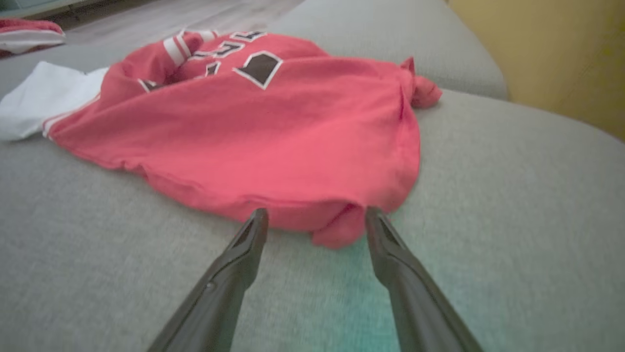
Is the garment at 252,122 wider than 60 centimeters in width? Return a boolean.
false

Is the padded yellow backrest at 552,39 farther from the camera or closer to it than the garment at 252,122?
farther

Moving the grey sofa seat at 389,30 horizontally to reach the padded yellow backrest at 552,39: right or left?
right

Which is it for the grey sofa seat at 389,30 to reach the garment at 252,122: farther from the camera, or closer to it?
closer

